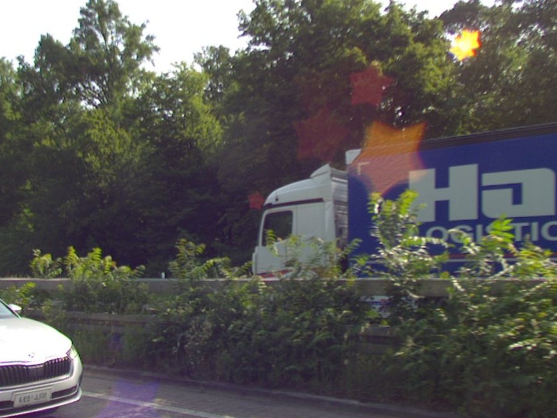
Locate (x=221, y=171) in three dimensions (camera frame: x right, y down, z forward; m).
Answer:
(-4.41, -2.76, 48.37)

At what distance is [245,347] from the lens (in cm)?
758

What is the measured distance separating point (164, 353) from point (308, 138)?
30.3 m

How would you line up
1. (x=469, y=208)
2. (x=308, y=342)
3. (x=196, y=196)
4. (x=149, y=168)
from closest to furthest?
(x=308, y=342) → (x=469, y=208) → (x=196, y=196) → (x=149, y=168)

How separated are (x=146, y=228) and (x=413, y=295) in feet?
169

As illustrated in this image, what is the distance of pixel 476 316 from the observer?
688cm

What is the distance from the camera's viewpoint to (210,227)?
49.2m

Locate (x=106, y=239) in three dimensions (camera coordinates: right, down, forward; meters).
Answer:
(-13.04, 2.21, 47.32)

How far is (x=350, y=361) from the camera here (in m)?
7.23

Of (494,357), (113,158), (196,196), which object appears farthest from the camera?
(113,158)

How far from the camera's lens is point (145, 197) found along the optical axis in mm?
54912

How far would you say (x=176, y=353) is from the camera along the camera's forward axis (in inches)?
324

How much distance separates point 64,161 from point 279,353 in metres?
44.9

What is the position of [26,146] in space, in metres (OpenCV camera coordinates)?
(-24.10, -5.96, 59.32)

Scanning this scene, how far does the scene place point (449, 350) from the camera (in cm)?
645

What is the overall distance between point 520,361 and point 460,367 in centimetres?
50

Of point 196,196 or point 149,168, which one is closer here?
point 196,196

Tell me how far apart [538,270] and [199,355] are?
165 inches

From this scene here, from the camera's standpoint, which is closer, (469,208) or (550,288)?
(550,288)

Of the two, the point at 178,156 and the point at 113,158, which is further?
the point at 113,158

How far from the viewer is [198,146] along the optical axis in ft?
161

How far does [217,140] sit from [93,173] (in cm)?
1107

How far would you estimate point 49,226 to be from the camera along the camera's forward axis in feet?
161
